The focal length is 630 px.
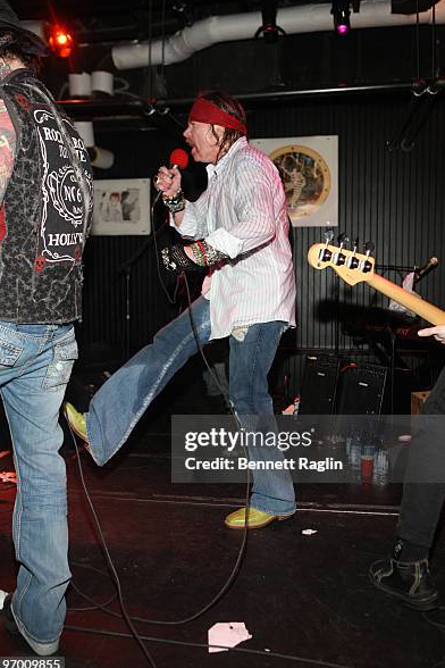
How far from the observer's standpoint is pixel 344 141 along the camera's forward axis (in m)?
5.99

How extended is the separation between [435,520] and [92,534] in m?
1.42

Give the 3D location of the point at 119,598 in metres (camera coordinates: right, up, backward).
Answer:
(-0.32, -0.82, -1.96)

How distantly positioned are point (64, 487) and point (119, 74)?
5.02 metres

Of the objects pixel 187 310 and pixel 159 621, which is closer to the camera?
pixel 159 621

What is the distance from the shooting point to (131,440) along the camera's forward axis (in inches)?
178

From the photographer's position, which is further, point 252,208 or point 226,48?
point 226,48

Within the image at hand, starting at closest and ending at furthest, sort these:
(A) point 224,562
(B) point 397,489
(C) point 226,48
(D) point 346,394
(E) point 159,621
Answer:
(E) point 159,621, (A) point 224,562, (B) point 397,489, (D) point 346,394, (C) point 226,48

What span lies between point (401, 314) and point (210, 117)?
2.62m

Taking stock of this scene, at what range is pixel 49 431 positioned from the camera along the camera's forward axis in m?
1.71

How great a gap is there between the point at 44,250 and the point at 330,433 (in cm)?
312

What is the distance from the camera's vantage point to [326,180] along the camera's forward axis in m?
6.02

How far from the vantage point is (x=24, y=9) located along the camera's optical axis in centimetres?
531

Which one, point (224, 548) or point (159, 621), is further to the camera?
point (224, 548)

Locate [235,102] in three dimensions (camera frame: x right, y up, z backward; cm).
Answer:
(6, 99, -268)

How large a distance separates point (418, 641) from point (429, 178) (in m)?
4.80

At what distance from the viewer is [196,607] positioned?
2084 millimetres

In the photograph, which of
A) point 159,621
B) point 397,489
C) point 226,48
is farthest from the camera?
point 226,48

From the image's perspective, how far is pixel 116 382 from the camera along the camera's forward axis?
2563mm

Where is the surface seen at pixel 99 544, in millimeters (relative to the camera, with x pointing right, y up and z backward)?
(-506, -865, -2578)

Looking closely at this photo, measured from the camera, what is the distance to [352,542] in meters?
2.61

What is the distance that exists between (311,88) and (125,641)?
3.98m

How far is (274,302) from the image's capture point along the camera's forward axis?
2.56m
